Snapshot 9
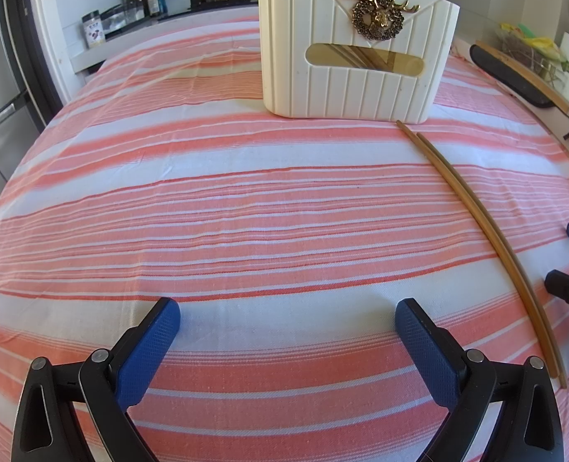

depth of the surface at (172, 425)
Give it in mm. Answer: Approximately 77 millimetres
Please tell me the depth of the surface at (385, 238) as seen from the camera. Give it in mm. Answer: Approximately 131 millimetres
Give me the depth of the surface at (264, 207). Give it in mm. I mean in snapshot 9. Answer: Approximately 143 millimetres
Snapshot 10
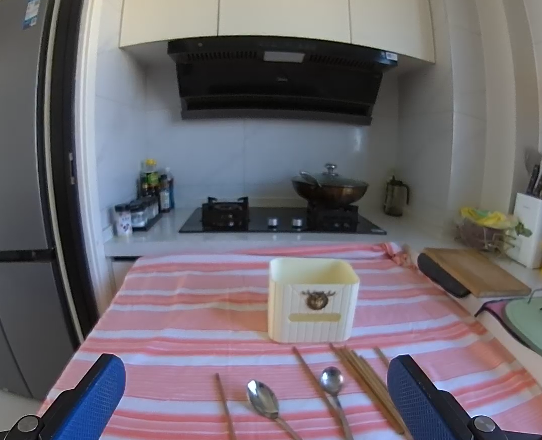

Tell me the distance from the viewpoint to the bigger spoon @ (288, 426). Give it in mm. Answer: Approximately 349 millimetres
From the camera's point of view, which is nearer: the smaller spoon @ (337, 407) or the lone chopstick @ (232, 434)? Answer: The lone chopstick
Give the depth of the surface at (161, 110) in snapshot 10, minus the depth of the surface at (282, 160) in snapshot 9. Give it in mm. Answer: 1227 millimetres
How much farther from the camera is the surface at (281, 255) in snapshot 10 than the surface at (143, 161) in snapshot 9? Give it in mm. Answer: 778 millimetres
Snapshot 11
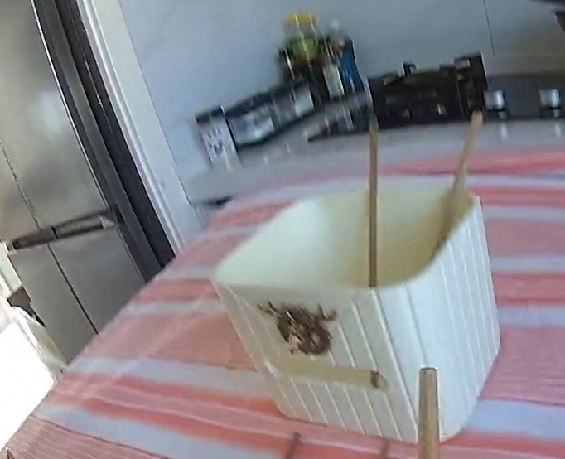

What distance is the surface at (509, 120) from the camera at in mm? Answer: Approximately 703 millimetres
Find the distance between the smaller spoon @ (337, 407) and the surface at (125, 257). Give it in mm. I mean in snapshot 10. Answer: Approximately 855 millimetres
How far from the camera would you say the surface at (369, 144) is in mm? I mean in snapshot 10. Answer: Approximately 1509 millimetres
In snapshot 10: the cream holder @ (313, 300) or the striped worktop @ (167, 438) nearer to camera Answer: The striped worktop
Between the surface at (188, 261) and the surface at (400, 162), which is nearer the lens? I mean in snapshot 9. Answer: The surface at (188, 261)
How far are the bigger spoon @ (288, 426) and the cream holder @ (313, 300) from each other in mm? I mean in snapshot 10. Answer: Approximately 223 millimetres
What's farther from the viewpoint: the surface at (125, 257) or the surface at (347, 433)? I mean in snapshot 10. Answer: The surface at (125, 257)
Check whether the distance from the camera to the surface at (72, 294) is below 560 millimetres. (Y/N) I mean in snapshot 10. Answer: N
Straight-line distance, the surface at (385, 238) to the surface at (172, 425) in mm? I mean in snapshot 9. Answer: Approximately 140 millimetres
